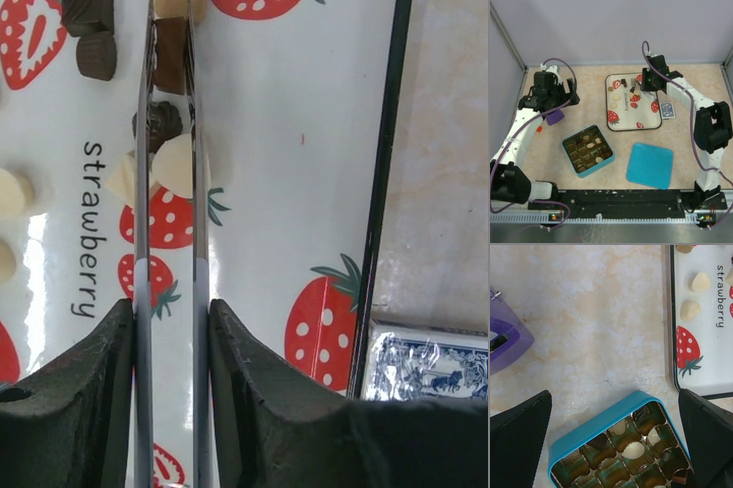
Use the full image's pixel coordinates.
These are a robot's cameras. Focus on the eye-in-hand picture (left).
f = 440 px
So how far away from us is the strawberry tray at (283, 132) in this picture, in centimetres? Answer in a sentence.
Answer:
The z-distance from the camera to the strawberry tray at (283, 132) is 23.8 cm.
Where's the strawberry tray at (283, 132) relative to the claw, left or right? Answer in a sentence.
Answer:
The strawberry tray at (283, 132) is positioned to the gripper's right.
